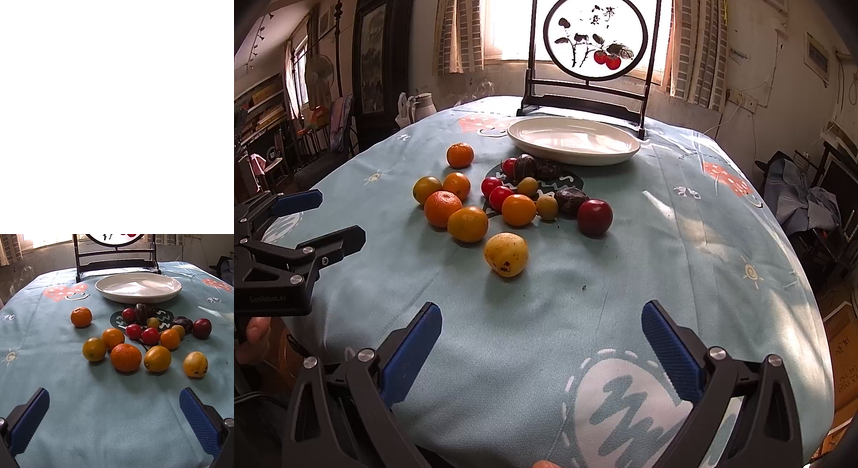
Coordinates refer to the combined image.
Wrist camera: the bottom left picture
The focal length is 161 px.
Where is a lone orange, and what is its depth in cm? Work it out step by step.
Position in the image: (81, 317)
Edge pixels: (70, 317), (92, 317)
Size in the image = 92 - 70 = 22 px
Real size ≈ 4.6 cm
Depth = focal length · real size / size in the image = 161 · 4.6 / 22 = 33.7 cm
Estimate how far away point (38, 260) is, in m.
1.087
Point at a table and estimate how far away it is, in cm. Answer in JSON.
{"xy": [114, 438], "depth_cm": 15.0}
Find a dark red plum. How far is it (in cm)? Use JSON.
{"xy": [202, 328], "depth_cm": 27.1}
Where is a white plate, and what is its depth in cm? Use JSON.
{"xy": [138, 286], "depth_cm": 49.4}
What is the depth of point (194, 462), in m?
0.114
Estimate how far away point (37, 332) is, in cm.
32.6
